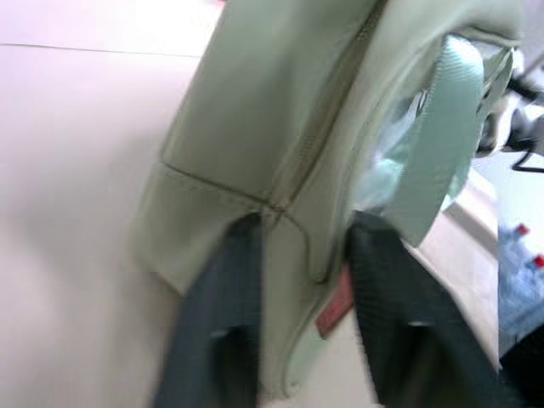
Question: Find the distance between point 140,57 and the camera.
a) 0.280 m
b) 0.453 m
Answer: a

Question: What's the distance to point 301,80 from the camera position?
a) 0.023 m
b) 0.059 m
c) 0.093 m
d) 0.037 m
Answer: c

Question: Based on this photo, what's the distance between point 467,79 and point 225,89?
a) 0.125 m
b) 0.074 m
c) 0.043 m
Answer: b

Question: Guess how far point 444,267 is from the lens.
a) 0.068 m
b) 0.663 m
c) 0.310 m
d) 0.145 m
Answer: c

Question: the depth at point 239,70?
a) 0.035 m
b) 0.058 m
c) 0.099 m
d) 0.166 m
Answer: c

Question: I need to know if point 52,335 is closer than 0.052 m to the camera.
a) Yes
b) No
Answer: b

